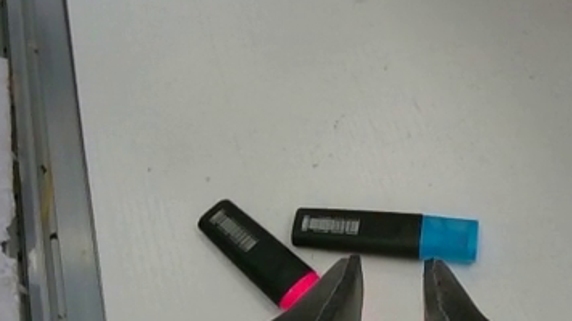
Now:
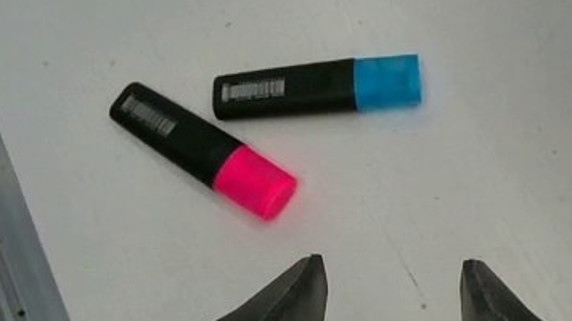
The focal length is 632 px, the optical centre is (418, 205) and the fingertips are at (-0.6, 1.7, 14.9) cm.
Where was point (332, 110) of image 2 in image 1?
[397, 255]
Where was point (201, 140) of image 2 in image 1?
[277, 261]
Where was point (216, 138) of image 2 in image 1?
[290, 262]
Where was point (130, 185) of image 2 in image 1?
[201, 289]
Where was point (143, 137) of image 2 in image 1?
[224, 249]
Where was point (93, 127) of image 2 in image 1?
[180, 232]
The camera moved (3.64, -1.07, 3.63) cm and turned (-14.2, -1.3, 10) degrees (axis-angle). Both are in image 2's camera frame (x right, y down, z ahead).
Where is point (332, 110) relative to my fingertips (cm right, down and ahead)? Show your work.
Match in image 1: (397, 255)
Lens distortion: small
With the camera's turn undone = (397, 255) rotated by (14.2, 1.3, -10) degrees = (406, 100)
Parallax in x = 406 - 332 = 74 px
Pixels from centre = 406 - 418 = -12 px
Depth = (focal length * move right - pixels from centre * move ahead) / parallax = (632 * 3.64 - (-12) * 3.63) / 74 = (2300.48 - (-43.56)) / 74 = 2344.04 / 74 = 31.7 cm
Right of the camera = (x - centre x) * depth / focal length = (332 - 418) * 31.7 / 632 = -4.3 cm
Down from the camera = (y - centre y) * depth / focal length = (110 - 205) * 31.7 / 632 = -4.8 cm
Offset = (right, down, depth) - fingertips = (-4.3, -4.8, 31.7) - (-0.6, 1.7, 14.9) = (-3.7, -6.5, 16.8) cm
Between the fingers? no
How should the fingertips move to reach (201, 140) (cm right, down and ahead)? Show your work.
Match in image 1: (277, 261)
Lens distortion: small
With the camera's turn undone = (277, 261) rotated by (14.2, 1.3, -10) degrees = (290, 127)
Parallax in x = 290 - 201 = 89 px
Pixels from centre = 290 - 418 = -128 px
Depth = (focal length * move right - pixels from centre * move ahead) / parallax = (632 * 3.64 - (-128) * 3.63) / 89 = (2300.48 - (-464.64)) / 89 = 2765.12 / 89 = 31.1 cm
Right of the camera = (x - centre x) * depth / focal length = (201 - 418) * 31.1 / 632 = -10.7 cm
Down from the camera = (y - centre y) * depth / focal length = (140 - 205) * 31.1 / 632 = -3.2 cm
Offset = (right, down, depth) - fingertips = (-10.7, -3.2, 31.1) - (-0.6, 1.7, 14.9) = (-10.1, -4.9, 16.2) cm
Between the fingers? no
